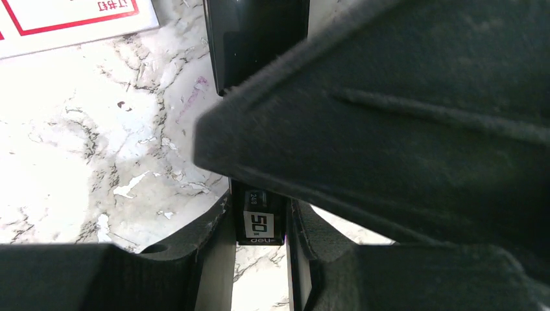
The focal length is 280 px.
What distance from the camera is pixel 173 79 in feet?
0.44

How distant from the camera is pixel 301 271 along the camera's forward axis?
0.202ft

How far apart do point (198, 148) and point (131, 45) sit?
8.9cm

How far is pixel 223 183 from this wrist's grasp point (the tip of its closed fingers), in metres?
0.03

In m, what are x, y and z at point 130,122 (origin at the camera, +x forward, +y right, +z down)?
(0.135, -0.071, -0.017)

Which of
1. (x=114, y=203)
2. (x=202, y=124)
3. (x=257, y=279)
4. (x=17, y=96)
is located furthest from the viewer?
(x=257, y=279)

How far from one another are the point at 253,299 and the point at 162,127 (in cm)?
14.4

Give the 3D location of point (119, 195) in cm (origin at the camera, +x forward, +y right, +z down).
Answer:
(14.7, -8.3, 1.9)

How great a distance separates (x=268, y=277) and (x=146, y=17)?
0.18m

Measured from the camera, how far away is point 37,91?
11.8 cm

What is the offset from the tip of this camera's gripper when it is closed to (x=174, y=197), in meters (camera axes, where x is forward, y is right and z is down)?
(0.008, -0.051, 0.003)

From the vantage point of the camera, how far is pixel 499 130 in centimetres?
4.7

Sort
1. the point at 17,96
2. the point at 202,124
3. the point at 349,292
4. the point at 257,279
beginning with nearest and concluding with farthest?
the point at 349,292 < the point at 202,124 < the point at 17,96 < the point at 257,279

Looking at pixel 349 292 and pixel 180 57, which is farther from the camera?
pixel 180 57

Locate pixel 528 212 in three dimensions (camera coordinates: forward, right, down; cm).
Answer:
(5.0, 4.5, 1.0)

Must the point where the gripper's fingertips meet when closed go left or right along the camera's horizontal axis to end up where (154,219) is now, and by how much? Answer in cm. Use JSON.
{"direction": "left", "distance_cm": 6.3}

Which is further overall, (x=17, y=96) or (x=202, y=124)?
(x=17, y=96)

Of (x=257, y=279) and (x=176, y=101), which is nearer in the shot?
(x=176, y=101)

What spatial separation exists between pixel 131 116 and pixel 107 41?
0.03 m

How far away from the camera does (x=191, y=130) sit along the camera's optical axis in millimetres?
146

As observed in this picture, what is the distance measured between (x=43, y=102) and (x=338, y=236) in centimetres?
13.4

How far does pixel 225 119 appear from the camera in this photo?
0.06 metres

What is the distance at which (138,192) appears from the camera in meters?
0.15

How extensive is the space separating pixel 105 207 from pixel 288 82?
0.451 ft

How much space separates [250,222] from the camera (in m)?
0.12

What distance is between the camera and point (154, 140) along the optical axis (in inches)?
5.57

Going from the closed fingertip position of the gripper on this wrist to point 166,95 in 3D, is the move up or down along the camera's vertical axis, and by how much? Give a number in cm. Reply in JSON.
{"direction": "up", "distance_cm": 4.9}
